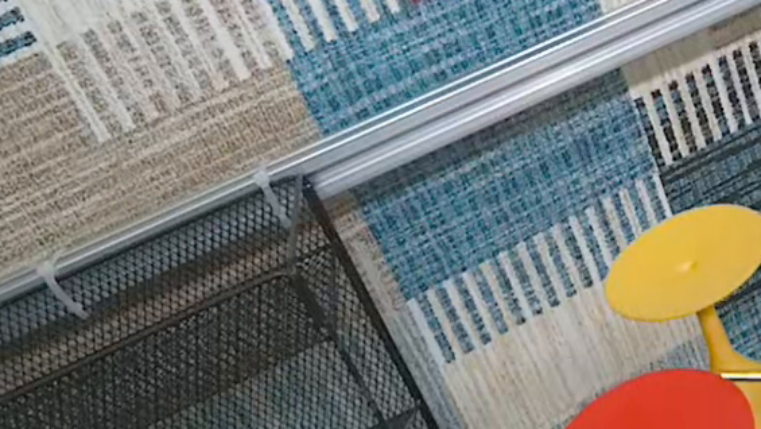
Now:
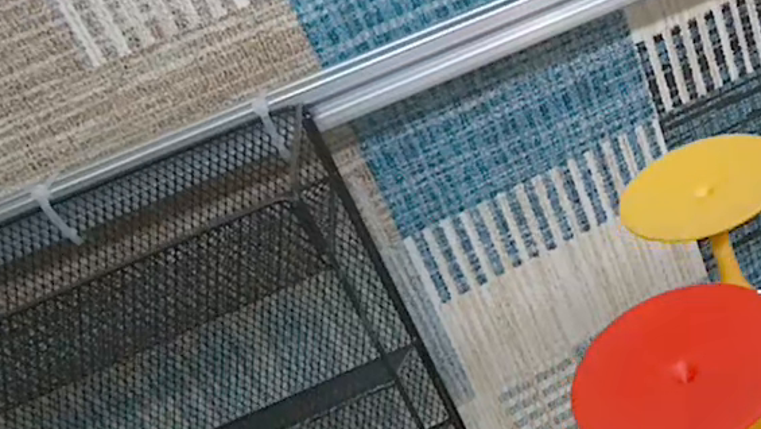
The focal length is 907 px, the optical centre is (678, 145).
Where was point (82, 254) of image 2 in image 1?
[88, 328]
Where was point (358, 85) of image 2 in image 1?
[359, 152]
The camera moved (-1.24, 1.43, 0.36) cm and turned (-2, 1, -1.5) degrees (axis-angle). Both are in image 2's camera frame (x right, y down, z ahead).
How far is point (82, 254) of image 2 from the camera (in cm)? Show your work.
Same point in image 1: (88, 328)
Lens distortion: small, but non-square pixels can throw off triangulation
Depth ~ 55.0 cm
